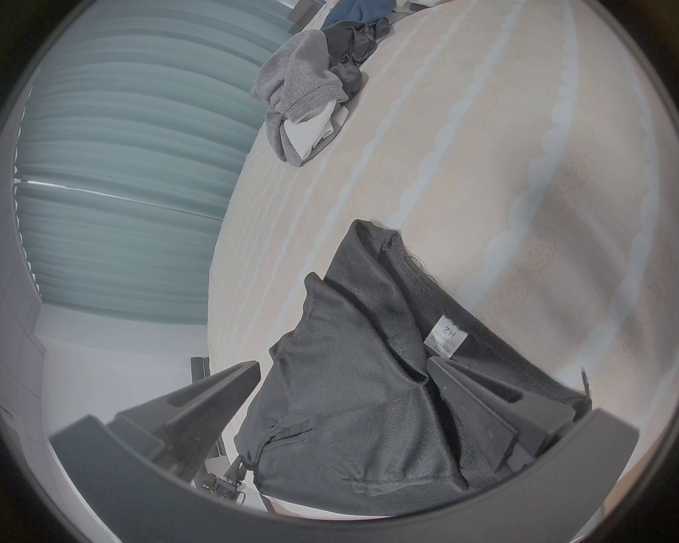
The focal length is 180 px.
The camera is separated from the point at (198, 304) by 186 centimetres.
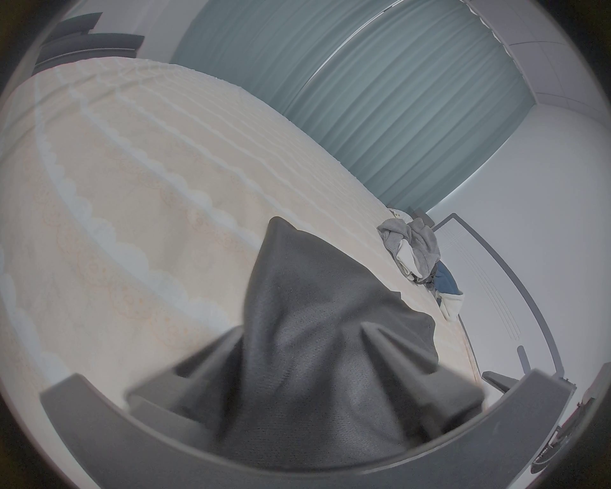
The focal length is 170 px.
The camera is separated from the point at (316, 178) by 39 centimetres.
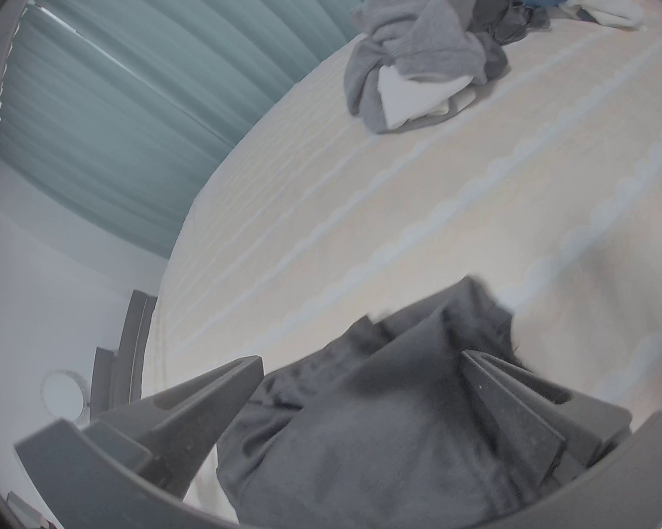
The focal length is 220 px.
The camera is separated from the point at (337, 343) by 15 centimetres.
